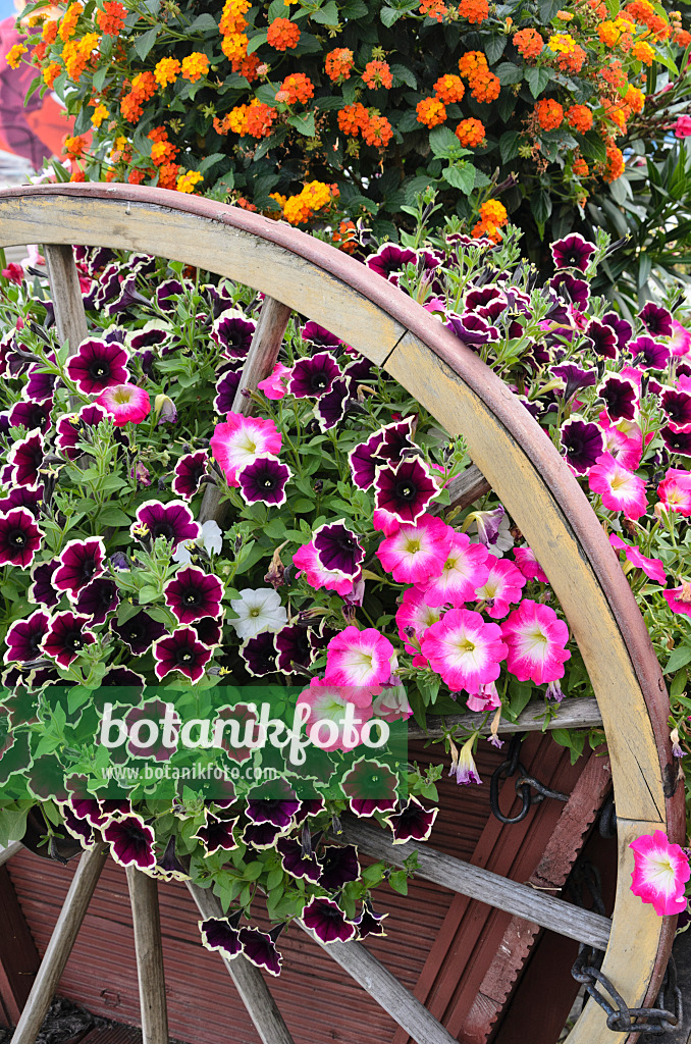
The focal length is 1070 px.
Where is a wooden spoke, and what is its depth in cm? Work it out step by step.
Pixel: (482, 884)
Edges: (342, 826), (607, 937)
Span in pixels = sqrt((607 - 342)^2 + (937 - 826)^2) = 287 px
Actual span ≈ 28.5 cm
Distance from the camera = focal length * actual span / span in pixels = 1070 * 28.5 / 287 = 106.3 cm
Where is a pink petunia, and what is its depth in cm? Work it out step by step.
Pixel: (535, 642)
Edges: (527, 598), (542, 682)
Span in pixels = sqrt((542 - 527)^2 + (682 - 598)^2) = 85 px
Actual span ≈ 7.8 cm
Distance from the camera = focal length * actual span / span in pixels = 1070 * 7.8 / 85 = 98.2 cm
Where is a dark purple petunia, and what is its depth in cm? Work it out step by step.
Pixel: (165, 522)
Edges: (136, 518), (200, 526)
Span in pixels = sqrt((200 - 136)^2 + (526 - 518)^2) = 64 px
Actual span ≈ 6.1 cm
Distance from the camera = focal length * actual span / span in pixels = 1070 * 6.1 / 64 = 102.0 cm
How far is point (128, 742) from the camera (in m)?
1.03
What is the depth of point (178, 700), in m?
1.02
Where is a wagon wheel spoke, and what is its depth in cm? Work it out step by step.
Pixel: (250, 383)
Edges: (206, 521), (278, 302)
Span in pixels = sqrt((278 - 206)^2 + (521 - 302)^2) = 231 px
Actual span ≈ 22.8 cm
Distance from the camera = focal length * actual span / span in pixels = 1070 * 22.8 / 231 = 105.6 cm
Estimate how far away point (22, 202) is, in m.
1.09
